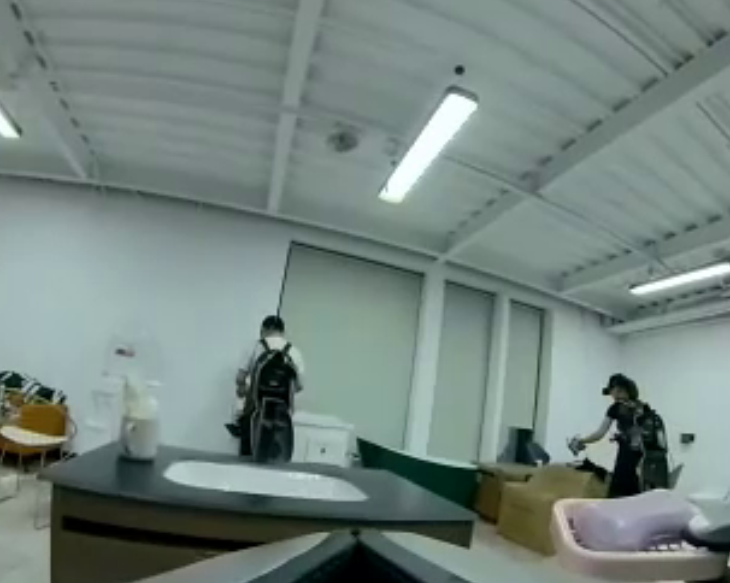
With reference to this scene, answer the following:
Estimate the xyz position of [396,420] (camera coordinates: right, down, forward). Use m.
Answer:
(0.357, 1.423, 3.843)

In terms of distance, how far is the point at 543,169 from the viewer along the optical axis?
108.78 inches

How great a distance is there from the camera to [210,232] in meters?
3.62

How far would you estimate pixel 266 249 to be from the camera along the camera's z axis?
3771 mm

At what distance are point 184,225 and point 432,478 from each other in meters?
3.51

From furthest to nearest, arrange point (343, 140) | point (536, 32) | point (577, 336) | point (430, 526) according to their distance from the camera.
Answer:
point (577, 336), point (343, 140), point (536, 32), point (430, 526)

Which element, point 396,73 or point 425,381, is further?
point 425,381

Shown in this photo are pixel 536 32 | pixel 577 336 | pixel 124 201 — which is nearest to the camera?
pixel 536 32

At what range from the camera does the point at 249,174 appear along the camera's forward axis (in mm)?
3435

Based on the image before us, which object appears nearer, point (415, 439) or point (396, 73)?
point (396, 73)

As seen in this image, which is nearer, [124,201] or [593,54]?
[593,54]

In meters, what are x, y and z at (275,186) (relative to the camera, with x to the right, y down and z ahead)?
(-0.801, -0.969, 3.260)

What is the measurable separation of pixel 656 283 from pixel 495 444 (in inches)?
101.27

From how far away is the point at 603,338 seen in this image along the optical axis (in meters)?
4.78

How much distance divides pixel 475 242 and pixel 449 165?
132.7 centimetres

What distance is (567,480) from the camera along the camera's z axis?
103.83 inches

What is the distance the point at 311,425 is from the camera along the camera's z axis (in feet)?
9.65

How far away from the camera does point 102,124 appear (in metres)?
2.71

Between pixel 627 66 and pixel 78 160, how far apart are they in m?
4.39

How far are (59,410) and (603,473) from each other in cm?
486.1

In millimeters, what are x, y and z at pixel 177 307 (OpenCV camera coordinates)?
(-1831, 115, 3305)

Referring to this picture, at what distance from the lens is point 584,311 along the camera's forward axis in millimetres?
4784

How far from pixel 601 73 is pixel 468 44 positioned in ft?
2.68
